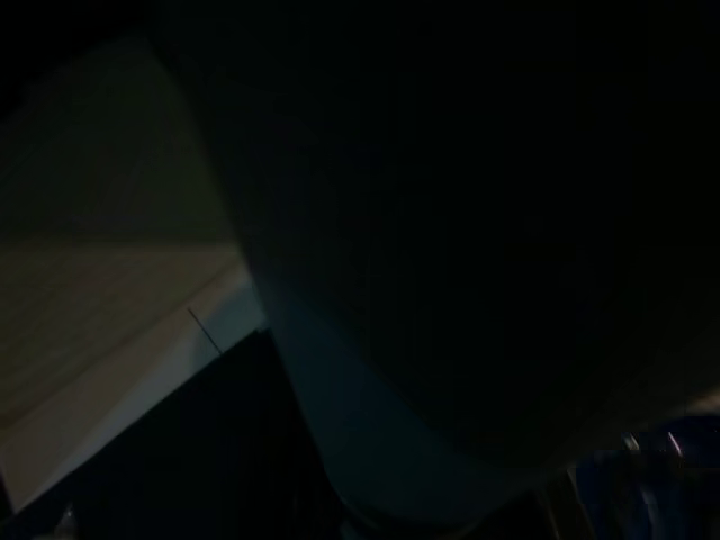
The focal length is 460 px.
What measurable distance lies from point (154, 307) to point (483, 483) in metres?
0.936

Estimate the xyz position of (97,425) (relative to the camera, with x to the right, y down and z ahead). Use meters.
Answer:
(-0.463, 0.274, 0.791)

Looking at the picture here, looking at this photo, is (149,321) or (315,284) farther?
(149,321)

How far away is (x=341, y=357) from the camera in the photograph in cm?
8.7

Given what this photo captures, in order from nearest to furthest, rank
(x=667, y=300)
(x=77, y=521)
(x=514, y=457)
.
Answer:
(x=514, y=457), (x=667, y=300), (x=77, y=521)

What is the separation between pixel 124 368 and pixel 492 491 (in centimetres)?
90.8

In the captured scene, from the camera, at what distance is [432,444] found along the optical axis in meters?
0.076

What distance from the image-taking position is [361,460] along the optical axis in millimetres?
78

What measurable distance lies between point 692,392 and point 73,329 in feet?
3.379

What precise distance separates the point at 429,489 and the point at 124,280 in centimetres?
100.6

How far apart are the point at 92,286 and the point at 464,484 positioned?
1043 millimetres

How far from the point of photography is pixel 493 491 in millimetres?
75

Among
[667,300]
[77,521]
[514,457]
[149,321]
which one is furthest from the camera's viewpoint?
[149,321]

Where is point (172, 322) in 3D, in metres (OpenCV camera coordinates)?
(-0.368, 0.103, 0.883)

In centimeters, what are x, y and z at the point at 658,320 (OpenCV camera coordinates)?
(6.4, 1.1, 9.6)

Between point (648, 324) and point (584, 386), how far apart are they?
0.021 metres

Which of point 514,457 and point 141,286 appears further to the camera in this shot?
point 141,286

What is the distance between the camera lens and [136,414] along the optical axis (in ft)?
2.606

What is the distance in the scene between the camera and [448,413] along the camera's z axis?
8.4 cm

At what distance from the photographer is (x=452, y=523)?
7.9 cm

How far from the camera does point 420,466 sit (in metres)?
0.075

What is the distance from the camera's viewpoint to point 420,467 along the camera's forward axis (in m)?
0.075

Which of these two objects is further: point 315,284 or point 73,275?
point 73,275
